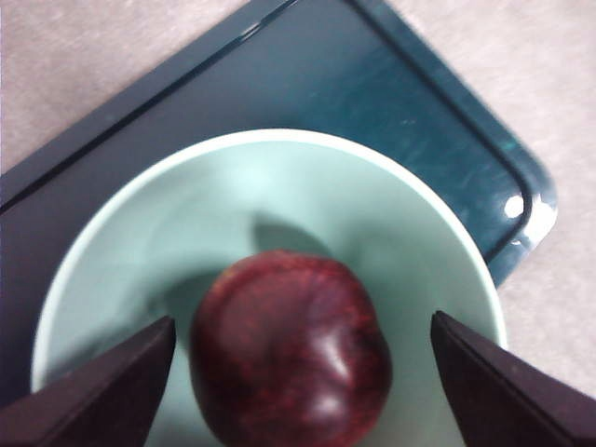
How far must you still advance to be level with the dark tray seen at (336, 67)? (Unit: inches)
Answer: I'd say 4.0 inches.
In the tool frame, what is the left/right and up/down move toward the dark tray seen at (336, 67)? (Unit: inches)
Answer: The in-plane displacement from the gripper axis to the dark tray seen at (336, 67) amounts to 0.5 inches right and 2.8 inches up.
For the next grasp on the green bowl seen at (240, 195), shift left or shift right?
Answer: It's left for the green bowl seen at (240, 195).
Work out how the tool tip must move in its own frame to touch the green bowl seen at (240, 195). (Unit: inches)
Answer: Go 0.9 inches left, 1.2 inches up and 1.3 inches forward.
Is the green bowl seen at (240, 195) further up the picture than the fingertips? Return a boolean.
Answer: True.
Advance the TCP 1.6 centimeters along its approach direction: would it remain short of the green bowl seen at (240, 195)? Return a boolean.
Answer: true
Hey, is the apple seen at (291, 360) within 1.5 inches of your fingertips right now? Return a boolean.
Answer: true
